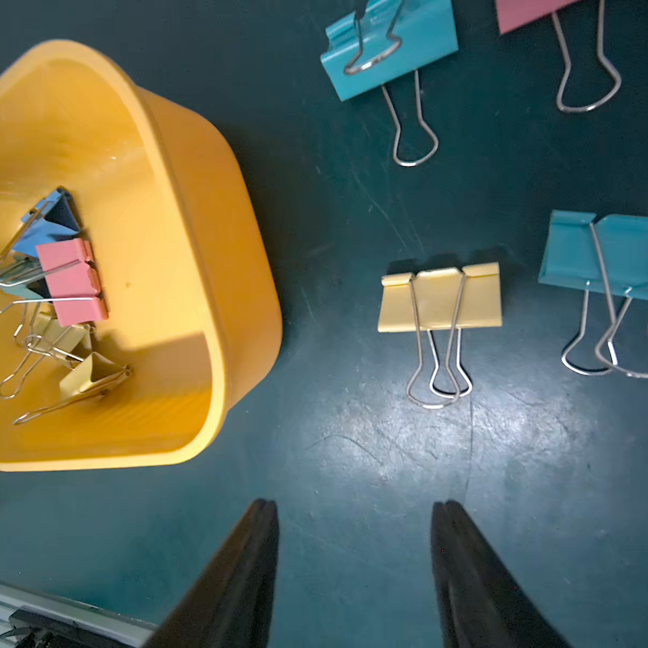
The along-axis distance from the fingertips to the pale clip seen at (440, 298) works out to 81 millimeters.
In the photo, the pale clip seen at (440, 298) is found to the right of the gripper.
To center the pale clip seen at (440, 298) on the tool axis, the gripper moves 40 millimeters right and 25 millimeters up.
